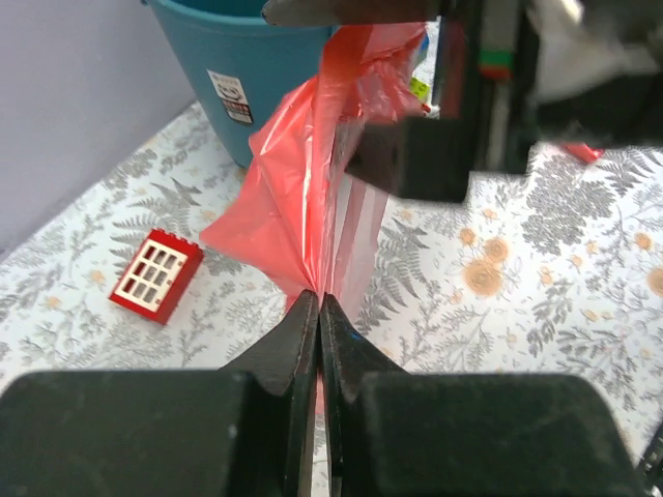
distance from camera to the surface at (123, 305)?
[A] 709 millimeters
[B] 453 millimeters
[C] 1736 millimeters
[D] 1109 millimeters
[B]
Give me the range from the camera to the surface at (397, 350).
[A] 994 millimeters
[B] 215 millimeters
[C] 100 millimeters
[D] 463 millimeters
[D]
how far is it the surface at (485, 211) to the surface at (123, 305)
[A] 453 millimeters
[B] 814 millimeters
[A]
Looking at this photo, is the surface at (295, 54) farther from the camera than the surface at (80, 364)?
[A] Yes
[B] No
[B]
